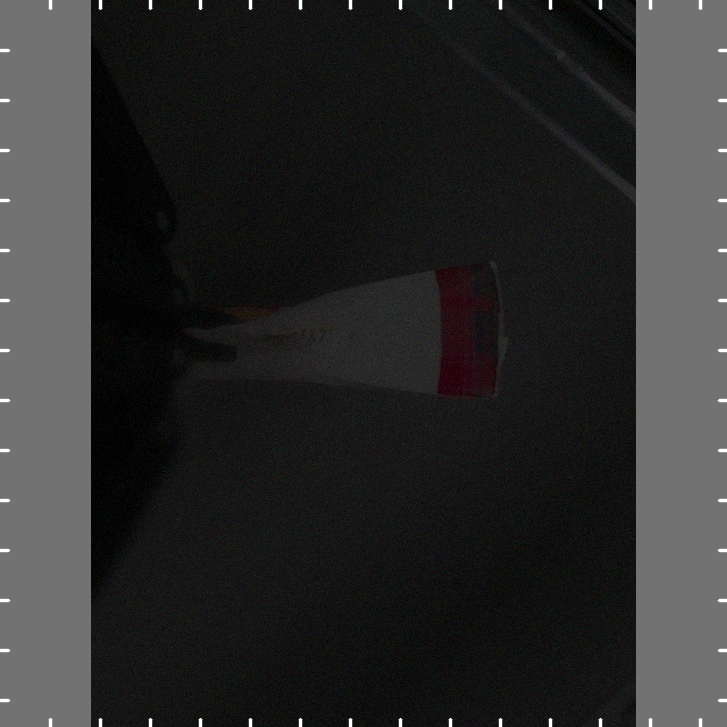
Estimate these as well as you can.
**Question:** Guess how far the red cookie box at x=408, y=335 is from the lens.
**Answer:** Approx. 5.8 in.

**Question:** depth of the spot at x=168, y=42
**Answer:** Approx. 13.7 in.

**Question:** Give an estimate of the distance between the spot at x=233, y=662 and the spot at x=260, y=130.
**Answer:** Approx. 17.0 in.

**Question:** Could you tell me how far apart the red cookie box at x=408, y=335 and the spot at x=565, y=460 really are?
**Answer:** Approx. 9.7 in.

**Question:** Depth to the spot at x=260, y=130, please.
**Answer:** Approx. 13.5 in.

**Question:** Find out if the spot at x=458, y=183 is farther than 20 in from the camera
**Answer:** No.

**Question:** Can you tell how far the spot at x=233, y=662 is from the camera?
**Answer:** Approx. 14.3 in.

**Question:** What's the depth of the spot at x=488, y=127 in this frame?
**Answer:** Approx. 12.9 in.

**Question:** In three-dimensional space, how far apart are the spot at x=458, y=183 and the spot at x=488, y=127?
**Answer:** Approx. 1.8 in.

